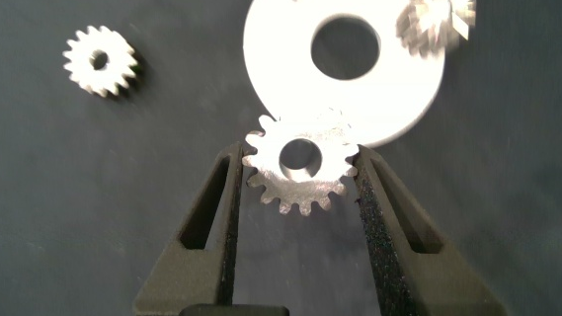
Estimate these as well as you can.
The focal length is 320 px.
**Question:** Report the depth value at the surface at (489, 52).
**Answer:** 9.3in.

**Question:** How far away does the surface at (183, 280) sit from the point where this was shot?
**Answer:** 2.7in.

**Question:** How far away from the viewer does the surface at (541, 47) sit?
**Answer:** 9.4in.

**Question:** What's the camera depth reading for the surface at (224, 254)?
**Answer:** 2.9in.

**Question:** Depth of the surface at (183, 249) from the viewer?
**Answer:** 2.9in.

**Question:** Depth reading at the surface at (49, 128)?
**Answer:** 8.7in.

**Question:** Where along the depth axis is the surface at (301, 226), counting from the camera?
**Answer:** 8.9in.

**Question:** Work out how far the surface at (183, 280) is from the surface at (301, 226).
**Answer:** 6.4in.

